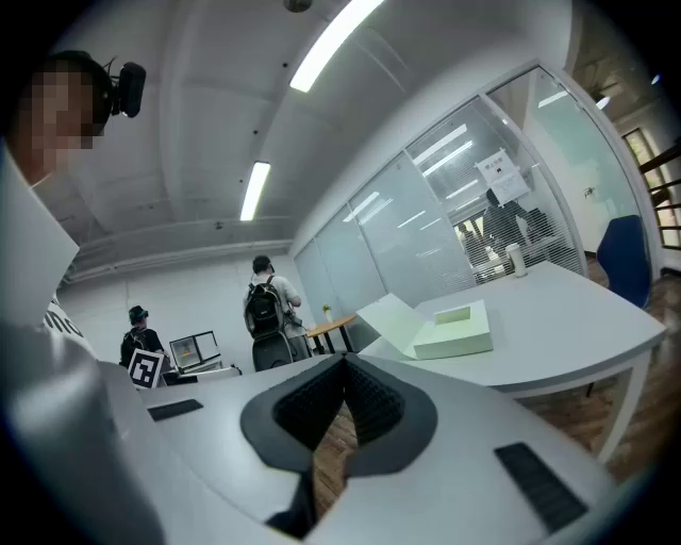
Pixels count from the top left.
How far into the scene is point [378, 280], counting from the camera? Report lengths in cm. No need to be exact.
217
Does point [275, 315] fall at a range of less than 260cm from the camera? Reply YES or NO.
YES
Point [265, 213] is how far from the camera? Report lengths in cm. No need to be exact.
321
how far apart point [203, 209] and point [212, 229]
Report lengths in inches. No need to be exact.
19
